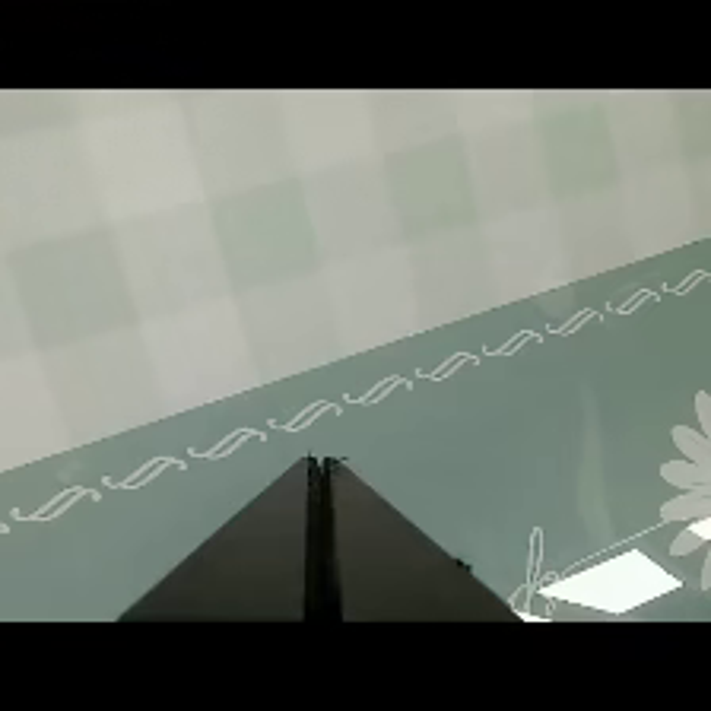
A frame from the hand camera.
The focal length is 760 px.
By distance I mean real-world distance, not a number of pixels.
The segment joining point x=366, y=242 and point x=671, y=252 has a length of 16 centimetres.
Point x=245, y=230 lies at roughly 31 centimetres from the camera.
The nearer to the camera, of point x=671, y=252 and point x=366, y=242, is point x=366, y=242.
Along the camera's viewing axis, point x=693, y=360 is 39 centimetres out.
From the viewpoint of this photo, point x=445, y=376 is 34 centimetres away.
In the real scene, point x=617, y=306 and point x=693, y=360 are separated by 5 centimetres, point to point.
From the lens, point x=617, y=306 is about 37 centimetres away.
